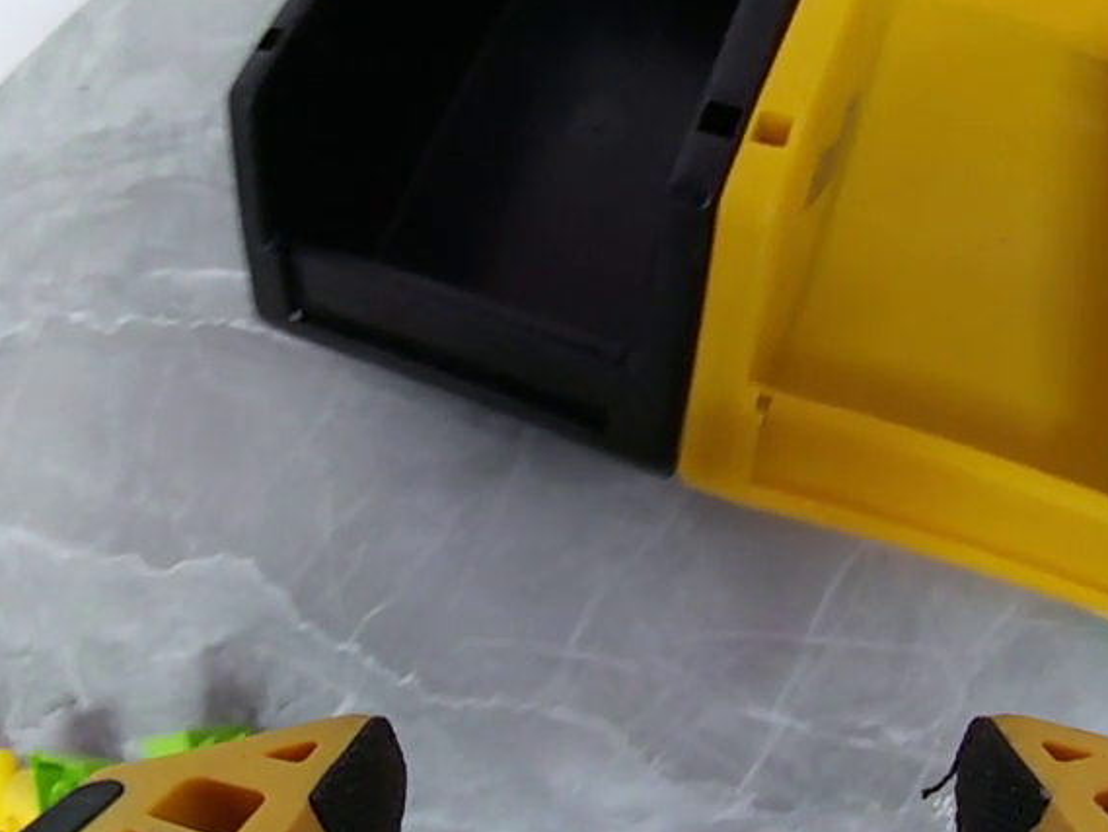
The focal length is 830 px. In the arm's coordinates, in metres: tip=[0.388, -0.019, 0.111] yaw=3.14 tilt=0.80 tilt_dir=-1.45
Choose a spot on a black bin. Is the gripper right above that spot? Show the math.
Black bin: pixel (515, 113)
Going straight down, the gripper lands at: (735, 692)
Offset right in the image ~ -0.060 m
Offset up in the image ~ 0.163 m
Image right, in the arm's axes = (cos(yaw), sin(yaw)) = (cos(3.14), sin(3.14)) = (-1.000, 0.002)
Image up, in the arm's axes = (-sin(yaw), cos(yaw)) = (-0.002, -1.000)
Move = offset right * image right + offset up * image up = -0.060 * (-1.000, 0.002) + 0.163 * (-0.002, -1.000) = (0.060, -0.163) m
Target = tip + move = (0.388, -0.019) + (0.060, -0.163) = (0.448, -0.182) m
Length of the move = sqrt(0.060**2 + (-0.163)**2) = 0.174 m
Lined up (within 0.02 m)? 0.174 >= 0.02, so no
